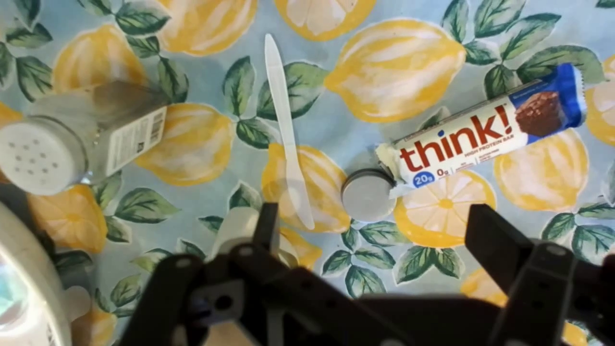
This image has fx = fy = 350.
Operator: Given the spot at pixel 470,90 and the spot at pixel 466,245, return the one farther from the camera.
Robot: Farther: the spot at pixel 470,90
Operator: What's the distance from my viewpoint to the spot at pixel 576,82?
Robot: Roughly 22.1 cm.
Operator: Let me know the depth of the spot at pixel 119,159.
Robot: Maybe 22.0 cm.
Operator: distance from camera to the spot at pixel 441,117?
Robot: Maybe 25.3 cm.
